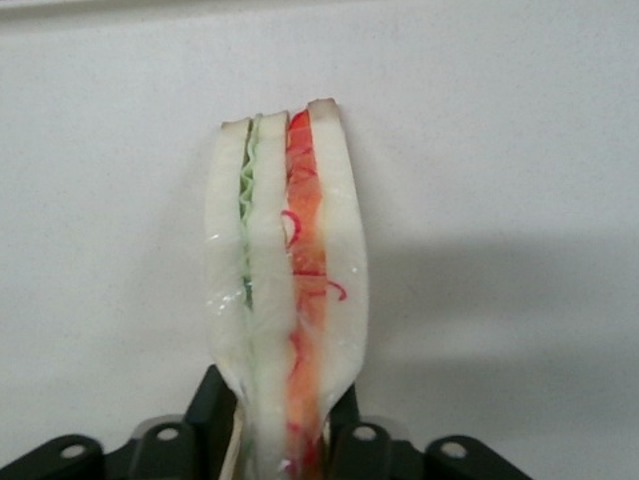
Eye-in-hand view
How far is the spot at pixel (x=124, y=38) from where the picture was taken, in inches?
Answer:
8.0 in
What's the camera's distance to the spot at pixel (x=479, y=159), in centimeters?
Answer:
20.6 cm
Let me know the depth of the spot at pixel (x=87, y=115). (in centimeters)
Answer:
20.7 cm
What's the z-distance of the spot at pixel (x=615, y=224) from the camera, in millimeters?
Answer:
208 mm
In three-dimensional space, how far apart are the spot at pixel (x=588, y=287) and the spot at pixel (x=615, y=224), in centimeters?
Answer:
2.8 cm
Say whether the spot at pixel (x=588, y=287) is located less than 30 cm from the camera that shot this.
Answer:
yes
